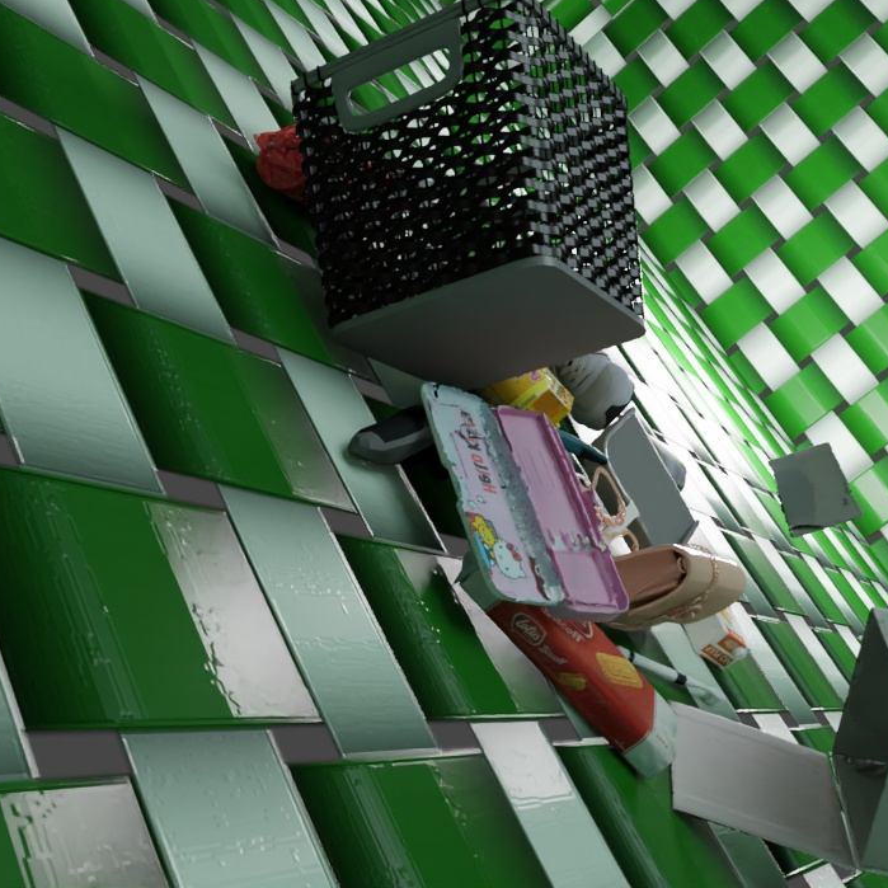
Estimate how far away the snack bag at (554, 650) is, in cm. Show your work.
Opposite edges: (468, 552), (673, 758)
True span parallel to the image plane ≈ 22.8 cm
Span in pixels = √((673 - 468)² + (758 - 552)²) = 291 px
Focal length ≈ 1170 px
Depth = focal length · true span / span in pixels = 1170 · 22.8 / 291 = 91.7 cm
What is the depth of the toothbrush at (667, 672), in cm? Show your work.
Opposite edges: (622, 654), (728, 700)
True span parallel to the image plane ≈ 11.0 cm
Span in pixels = √((728 - 622)² + (700 - 654)²) = 116 px
Depth = focal length · true span / span in pixels = 1170 · 11.0 / 116 = 110.9 cm
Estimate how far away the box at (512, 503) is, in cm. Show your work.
Opposite edges: (424, 384), (623, 612)
True span parallel to the image plane ≈ 23.7 cm
Span in pixels = √((623 - 424)² + (612 - 384)²) = 303 px
Depth = focal length · true span / span in pixels = 1170 · 23.7 / 303 = 91.5 cm
